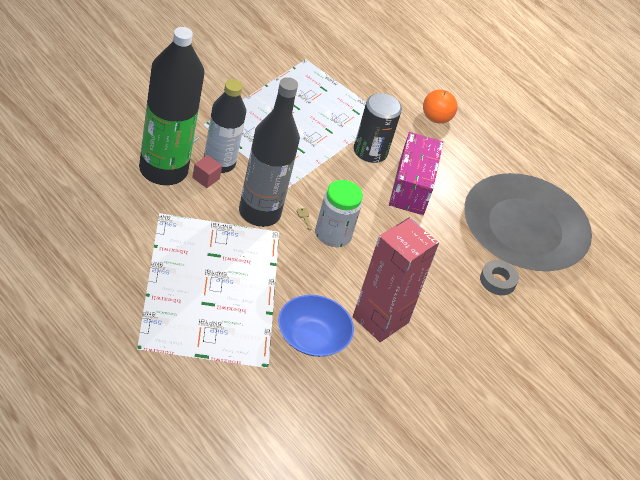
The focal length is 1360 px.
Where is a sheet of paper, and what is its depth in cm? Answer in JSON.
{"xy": [210, 291], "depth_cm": 224.5}
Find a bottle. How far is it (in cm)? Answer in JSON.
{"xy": [171, 111], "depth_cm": 225.6}
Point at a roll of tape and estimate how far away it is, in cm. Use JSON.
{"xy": [502, 271], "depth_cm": 238.6}
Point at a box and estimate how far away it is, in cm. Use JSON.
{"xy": [395, 279], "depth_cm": 213.4}
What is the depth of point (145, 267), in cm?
225.4
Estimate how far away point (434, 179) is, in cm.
242.0
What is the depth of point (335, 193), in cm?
229.4
